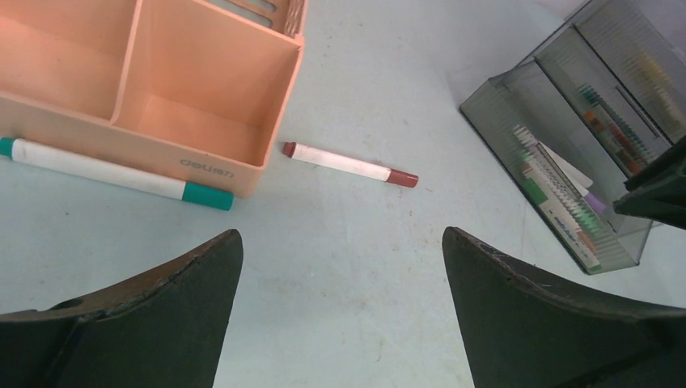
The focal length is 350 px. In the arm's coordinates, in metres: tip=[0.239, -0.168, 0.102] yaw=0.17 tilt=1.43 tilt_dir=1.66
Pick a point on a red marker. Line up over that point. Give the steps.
Red marker: pixel (301, 153)
Spot straight below the gripper: (275, 289)
Offset right in the picture ≈ 0.008 m
Offset up in the picture ≈ 0.104 m
Picture right, in the arm's axes = (cos(yaw), sin(yaw)) = (cos(0.17), sin(0.17)) = (0.986, 0.169)
Picture up, in the arm's axes = (-sin(yaw), cos(yaw)) = (-0.169, 0.986)
Move = offset right · picture right + offset up · picture up = 0.008 · (0.986, 0.169) + 0.104 · (-0.169, 0.986) = (-0.010, 0.104) m
Target = tip + move = (0.239, -0.168) + (-0.010, 0.104) = (0.229, -0.064) m
Distance to move = √((-0.010)² + 0.104²) = 0.104 m
Lined up before the move (within 0.02 m)? 0.104 ≥ 0.02, so no
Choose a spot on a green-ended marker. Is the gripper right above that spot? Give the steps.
Green-ended marker: pixel (27, 153)
Spot straight below the gripper: (275, 289)
Offset right in the picture ≈ -0.147 m
Offset up in the picture ≈ 0.055 m
Picture right, in the arm's axes = (cos(yaw), sin(yaw)) = (cos(0.17), sin(0.17)) = (0.986, 0.169)
Picture up, in the arm's axes = (-sin(yaw), cos(yaw)) = (-0.169, 0.986)
Move = offset right · picture right + offset up · picture up = -0.147 · (0.986, 0.169) + 0.055 · (-0.169, 0.986) = (-0.154, 0.029) m
Target = tip + move = (0.239, -0.168) + (-0.154, 0.029) = (0.085, -0.139) m
Distance to move = √((-0.154)² + 0.029²) = 0.157 m
Lined up (within 0.02 m)? 0.157 ≥ 0.02, so no
